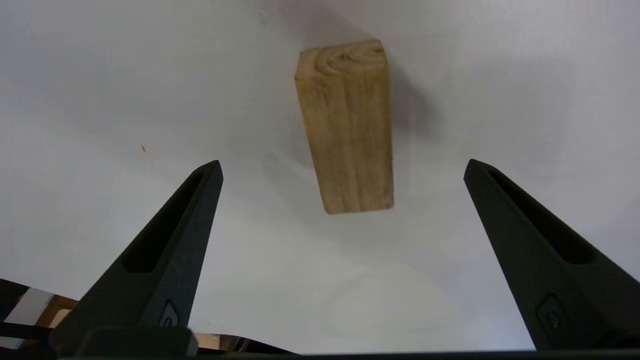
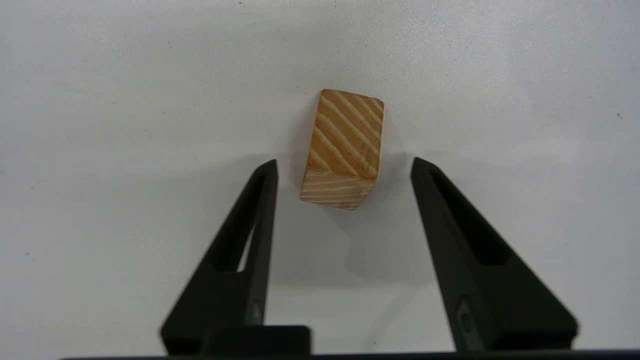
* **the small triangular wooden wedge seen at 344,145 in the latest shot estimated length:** 47mm
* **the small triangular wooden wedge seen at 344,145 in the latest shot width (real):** 26mm
